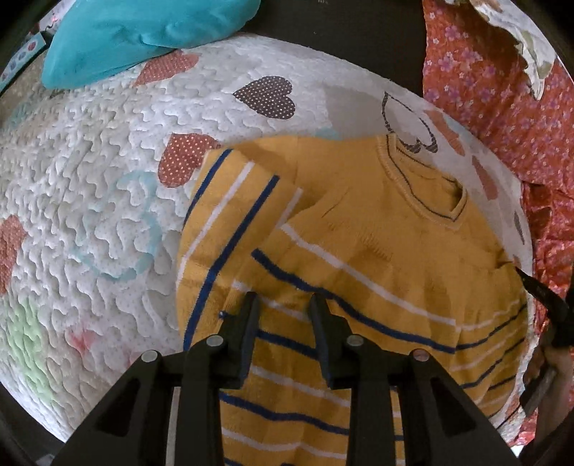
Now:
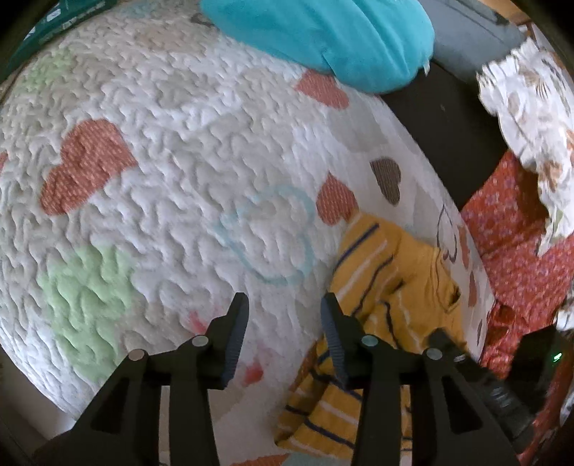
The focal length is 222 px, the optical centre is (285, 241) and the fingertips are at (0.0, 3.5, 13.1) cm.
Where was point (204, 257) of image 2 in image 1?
[69, 279]
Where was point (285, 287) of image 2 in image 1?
[135, 279]
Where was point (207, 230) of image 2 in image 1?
[67, 256]
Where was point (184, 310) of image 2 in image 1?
[65, 330]
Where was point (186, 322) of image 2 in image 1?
[69, 339]
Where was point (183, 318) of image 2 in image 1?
[66, 336]
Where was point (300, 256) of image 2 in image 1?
[144, 237]
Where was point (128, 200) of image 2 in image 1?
[28, 261]
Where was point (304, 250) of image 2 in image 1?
[148, 229]
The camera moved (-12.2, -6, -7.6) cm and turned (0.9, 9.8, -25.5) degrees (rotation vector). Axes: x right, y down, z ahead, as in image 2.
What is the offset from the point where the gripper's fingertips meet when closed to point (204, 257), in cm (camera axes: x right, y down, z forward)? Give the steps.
In image 1: (69, 279)
Lens distortion: too large to triangulate
Estimated depth ≈ 15.4 cm
Right of the camera ≈ -5.9 cm
Down from the camera ≈ 1.1 cm
Offset = (right, down, depth) − fingertips = (-5.9, 1.1, 15.4) − (0.0, 3.5, 13.1) = (-5.9, -2.4, 2.3) cm
Between the fingers? no
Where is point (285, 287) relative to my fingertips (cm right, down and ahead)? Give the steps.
In image 1: (135, 279)
Lens distortion: too large to triangulate
Estimated depth ≈ 18.1 cm
Right of the camera = (x − centre x) × depth ÷ focal length = (285 − 285) × 18.1 ÷ 222 = 0.0 cm
Down from the camera = (y − centre y) × depth ÷ focal length = (287 − 241) × 18.1 ÷ 222 = 3.8 cm
Offset = (right, down, depth) − fingertips = (0.0, 3.8, 18.1) − (0.0, 3.5, 13.1) = (0.0, 0.3, 5.0) cm
Between the fingers? no
